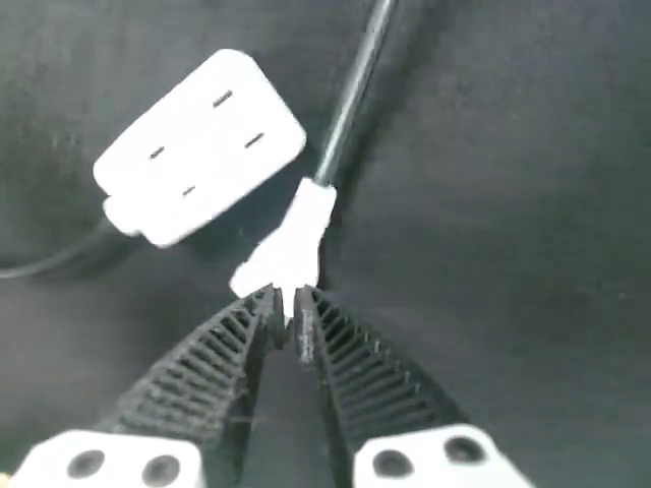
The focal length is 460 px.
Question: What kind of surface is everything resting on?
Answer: A plain dark surface

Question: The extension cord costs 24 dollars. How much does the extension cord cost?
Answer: 24 dollars

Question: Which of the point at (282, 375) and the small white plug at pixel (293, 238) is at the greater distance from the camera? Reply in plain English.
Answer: Of the point at (282, 375) and the small white plug at pixel (293, 238), the camera is farther from the point at (282, 375).

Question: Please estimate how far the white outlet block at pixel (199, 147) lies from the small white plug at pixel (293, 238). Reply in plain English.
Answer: As the crow flies, the white outlet block at pixel (199, 147) to the small white plug at pixel (293, 238) is 33 mm.

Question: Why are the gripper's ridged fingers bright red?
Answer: They aren't red; the ridged fingers are black or dark grey.

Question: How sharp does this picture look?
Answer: It looks rather soft and blurry, with the white parts washed out.

